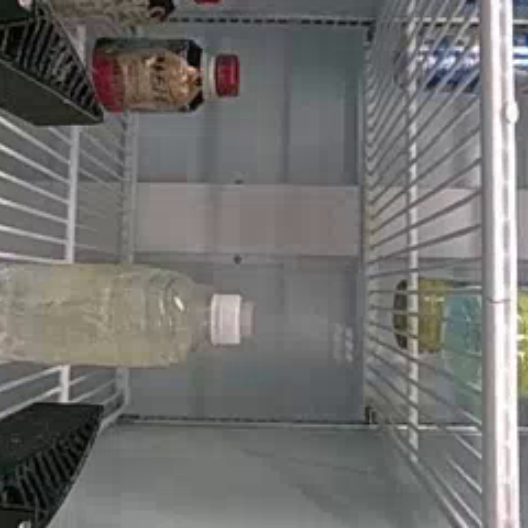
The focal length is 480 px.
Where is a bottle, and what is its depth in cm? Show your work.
Location: (71, 313)
Opposite edges: (110, 265), (110, 364)
Size in pixels = 364 - 265 = 99 px
Real size ~ 5.8 cm
Depth = focal length * real size / size in pixels = 480 * 5.8 / 99 = 28.1 cm
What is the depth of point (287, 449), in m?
0.444
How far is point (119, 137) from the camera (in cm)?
57.1
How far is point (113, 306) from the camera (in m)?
0.270
